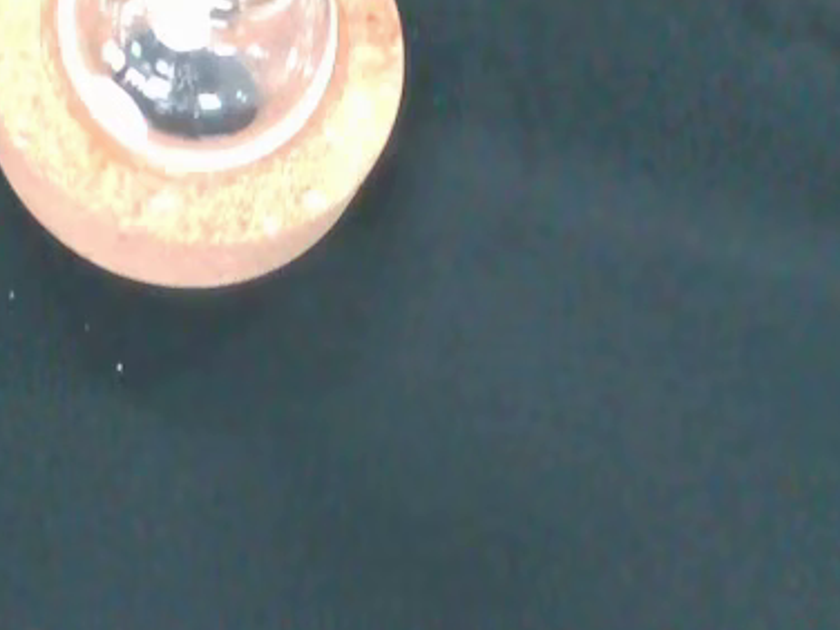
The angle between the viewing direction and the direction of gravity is 21 degrees.
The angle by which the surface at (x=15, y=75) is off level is 18 degrees.
